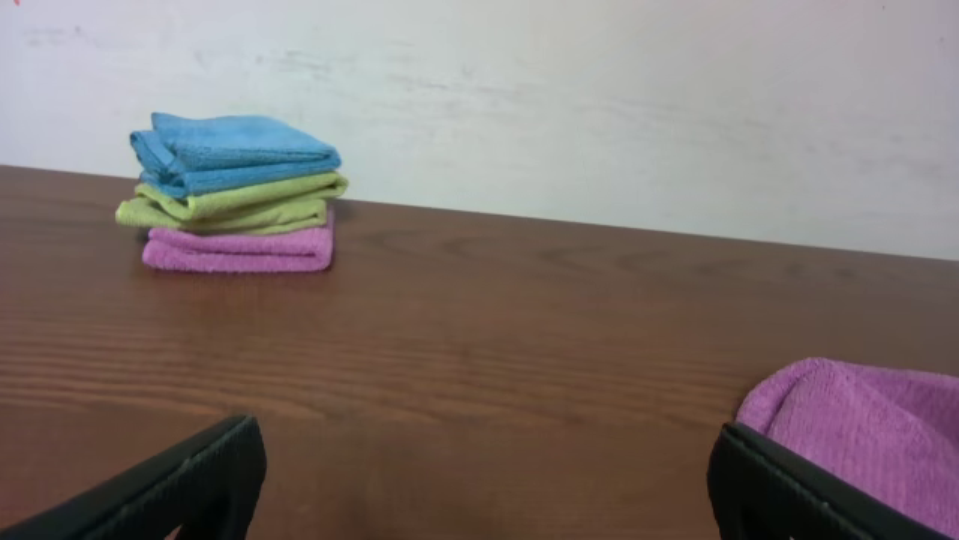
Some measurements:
1. I want to know the distance between the gripper fingertips and the green cloth at (x=277, y=207). Measure in cm. Tell me briefly.
The green cloth at (x=277, y=207) sits 41.9 centimeters from the gripper's fingertips.
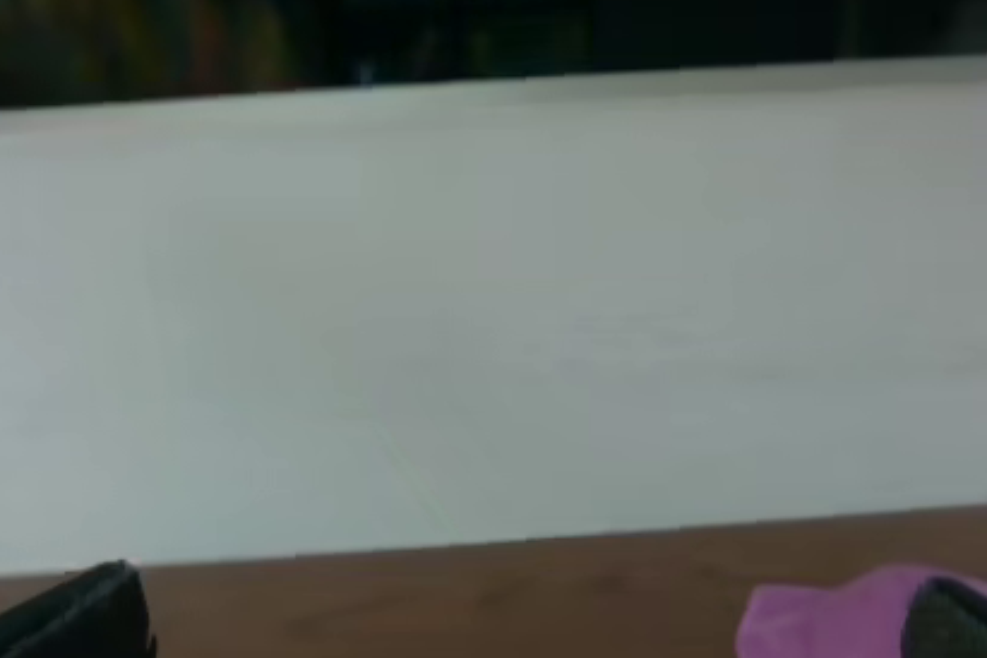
2. I want to know the distance between the gripper fingertips and the cloth at (x=817, y=639). Measure in cm. Tell me briefly.
The cloth at (x=817, y=639) sits 43.9 centimeters from the gripper's fingertips.
